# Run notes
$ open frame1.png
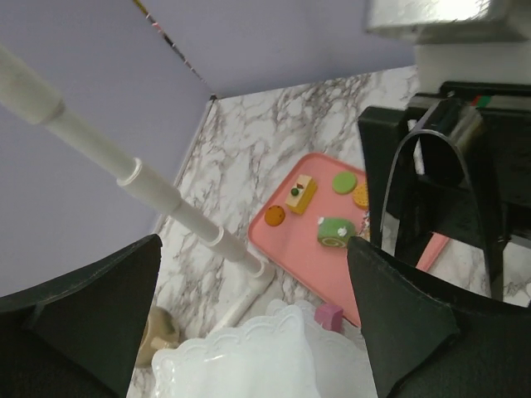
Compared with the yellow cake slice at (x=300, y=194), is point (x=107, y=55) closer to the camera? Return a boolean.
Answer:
false
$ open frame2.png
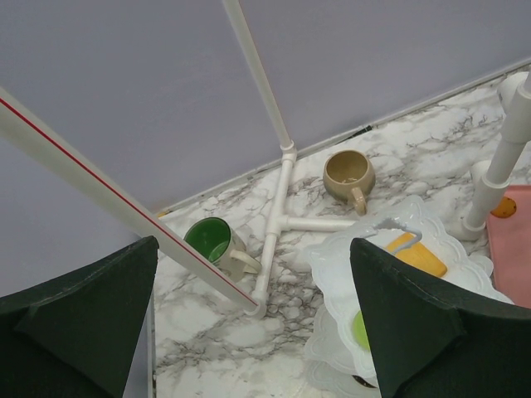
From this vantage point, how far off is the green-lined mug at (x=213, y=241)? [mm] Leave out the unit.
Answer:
666
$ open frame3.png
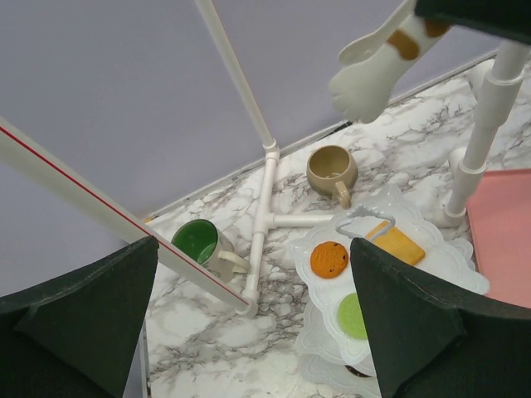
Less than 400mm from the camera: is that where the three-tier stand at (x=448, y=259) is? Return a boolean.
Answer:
true
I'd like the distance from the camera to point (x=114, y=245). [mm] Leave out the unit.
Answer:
784
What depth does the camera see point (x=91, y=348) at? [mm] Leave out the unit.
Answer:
93
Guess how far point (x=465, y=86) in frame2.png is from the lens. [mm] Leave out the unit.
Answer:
751
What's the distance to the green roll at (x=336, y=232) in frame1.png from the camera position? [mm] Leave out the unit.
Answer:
498
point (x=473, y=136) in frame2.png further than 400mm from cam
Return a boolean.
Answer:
true
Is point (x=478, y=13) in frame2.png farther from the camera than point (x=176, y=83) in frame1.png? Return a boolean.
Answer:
false
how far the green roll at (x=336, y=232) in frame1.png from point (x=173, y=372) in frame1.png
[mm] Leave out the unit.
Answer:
308
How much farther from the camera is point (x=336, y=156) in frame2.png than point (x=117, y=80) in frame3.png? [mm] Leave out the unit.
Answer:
86
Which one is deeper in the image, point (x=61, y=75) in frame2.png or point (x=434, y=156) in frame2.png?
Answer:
point (x=434, y=156) in frame2.png
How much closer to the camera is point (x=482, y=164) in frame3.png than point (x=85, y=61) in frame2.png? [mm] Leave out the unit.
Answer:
99
